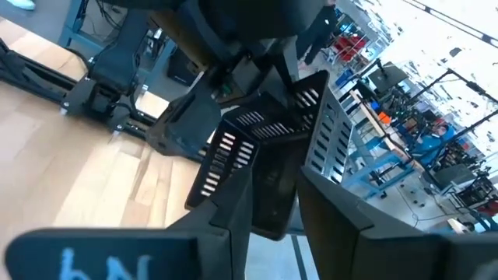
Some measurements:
The gap between the jaw tips and the black basket near (261,138) is about 169 mm.
